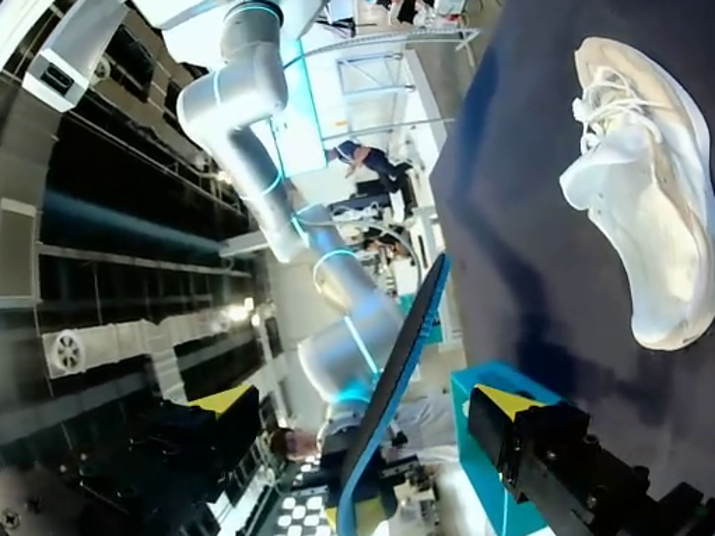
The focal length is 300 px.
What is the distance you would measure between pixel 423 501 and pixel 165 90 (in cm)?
1046.8

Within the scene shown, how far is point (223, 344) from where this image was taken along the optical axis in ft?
19.545

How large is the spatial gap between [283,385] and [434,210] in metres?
6.724

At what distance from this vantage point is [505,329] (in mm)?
624

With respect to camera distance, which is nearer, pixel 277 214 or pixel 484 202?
pixel 277 214

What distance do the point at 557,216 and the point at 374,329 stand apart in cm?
33.3

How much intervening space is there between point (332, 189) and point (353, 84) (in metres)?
2.381

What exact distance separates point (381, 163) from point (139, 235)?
4035 mm

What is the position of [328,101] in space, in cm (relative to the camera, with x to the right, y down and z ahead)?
(-35.9, -198.3, 311.8)

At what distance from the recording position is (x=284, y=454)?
126.4 cm

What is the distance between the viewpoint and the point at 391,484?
0.240 meters

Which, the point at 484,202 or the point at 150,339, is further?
the point at 150,339

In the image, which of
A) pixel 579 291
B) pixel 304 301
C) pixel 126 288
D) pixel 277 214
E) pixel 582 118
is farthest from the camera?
pixel 304 301

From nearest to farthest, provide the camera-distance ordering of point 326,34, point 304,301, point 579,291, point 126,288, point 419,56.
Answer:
1. point 579,291
2. point 326,34
3. point 419,56
4. point 126,288
5. point 304,301

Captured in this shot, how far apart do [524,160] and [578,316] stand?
0.271 m

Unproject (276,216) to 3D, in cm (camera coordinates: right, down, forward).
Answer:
(-15.3, -9.8, 53.8)

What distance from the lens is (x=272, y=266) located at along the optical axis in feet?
23.400

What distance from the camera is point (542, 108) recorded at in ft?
1.068

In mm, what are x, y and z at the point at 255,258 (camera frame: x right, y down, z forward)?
(-2582, -258, 7186)

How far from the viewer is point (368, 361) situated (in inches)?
16.60

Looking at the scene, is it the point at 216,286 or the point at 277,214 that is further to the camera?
the point at 216,286

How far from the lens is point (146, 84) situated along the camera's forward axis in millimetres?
3335

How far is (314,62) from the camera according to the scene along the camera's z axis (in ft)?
8.896
